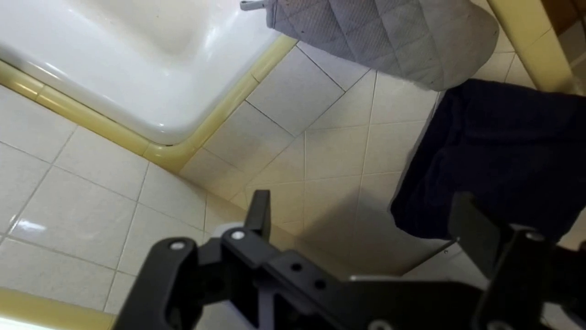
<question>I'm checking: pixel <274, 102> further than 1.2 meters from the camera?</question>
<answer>No</answer>
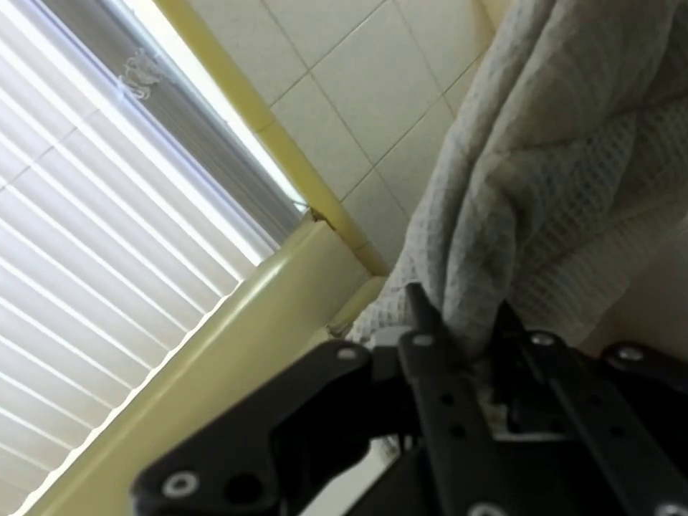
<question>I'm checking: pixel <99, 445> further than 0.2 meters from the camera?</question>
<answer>Yes</answer>
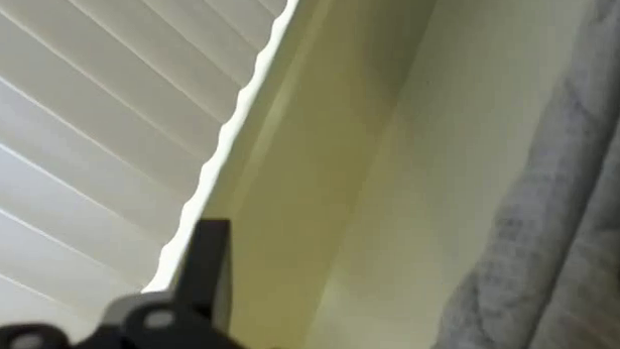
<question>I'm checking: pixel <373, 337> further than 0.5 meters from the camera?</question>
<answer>No</answer>
